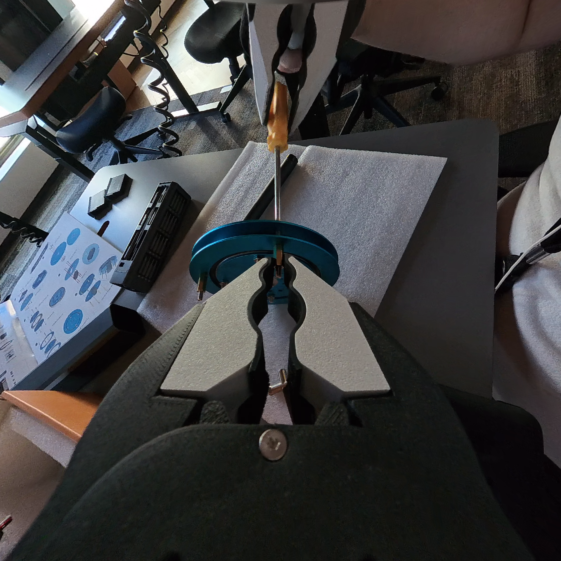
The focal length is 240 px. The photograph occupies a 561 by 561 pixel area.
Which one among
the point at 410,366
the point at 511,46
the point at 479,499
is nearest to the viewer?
the point at 479,499

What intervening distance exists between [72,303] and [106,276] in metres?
0.076

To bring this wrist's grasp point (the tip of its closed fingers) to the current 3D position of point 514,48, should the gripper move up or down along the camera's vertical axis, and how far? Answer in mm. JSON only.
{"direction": "up", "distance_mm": 248}

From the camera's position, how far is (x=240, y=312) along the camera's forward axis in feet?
0.301

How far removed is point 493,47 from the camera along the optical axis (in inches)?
10.33

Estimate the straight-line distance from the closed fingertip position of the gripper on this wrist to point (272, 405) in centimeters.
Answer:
14.4

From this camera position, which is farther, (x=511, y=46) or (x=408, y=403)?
(x=511, y=46)

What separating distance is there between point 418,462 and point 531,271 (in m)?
0.206

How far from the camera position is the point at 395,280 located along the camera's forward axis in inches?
8.65

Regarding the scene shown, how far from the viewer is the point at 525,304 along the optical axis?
175mm

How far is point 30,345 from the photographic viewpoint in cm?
38.3

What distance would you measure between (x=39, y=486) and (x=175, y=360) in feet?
0.972

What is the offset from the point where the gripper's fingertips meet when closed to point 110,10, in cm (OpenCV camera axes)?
(-78.4, -122.9, 93.0)

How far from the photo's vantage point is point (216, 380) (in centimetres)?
6.7

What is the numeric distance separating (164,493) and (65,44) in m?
1.837

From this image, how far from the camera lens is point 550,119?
36.54 inches

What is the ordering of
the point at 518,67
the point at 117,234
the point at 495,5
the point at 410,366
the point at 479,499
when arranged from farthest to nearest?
the point at 518,67 > the point at 117,234 > the point at 495,5 > the point at 410,366 > the point at 479,499

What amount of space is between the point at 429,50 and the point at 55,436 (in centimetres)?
54.1

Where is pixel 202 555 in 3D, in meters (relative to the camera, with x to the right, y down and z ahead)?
(-0.012, 0.044, 0.037)

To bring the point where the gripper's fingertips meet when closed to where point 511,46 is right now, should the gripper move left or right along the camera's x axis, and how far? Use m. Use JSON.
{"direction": "right", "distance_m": 0.259}

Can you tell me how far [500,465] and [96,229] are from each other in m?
0.625

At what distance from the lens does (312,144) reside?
0.330 m

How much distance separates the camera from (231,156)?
39.0 cm

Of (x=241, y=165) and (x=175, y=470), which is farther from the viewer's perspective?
(x=241, y=165)

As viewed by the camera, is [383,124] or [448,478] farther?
[383,124]

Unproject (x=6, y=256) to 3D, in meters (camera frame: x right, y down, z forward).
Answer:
(-2.655, -0.234, 2.281)

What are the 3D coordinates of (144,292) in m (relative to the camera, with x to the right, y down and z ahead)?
(-0.189, 0.017, 0.328)
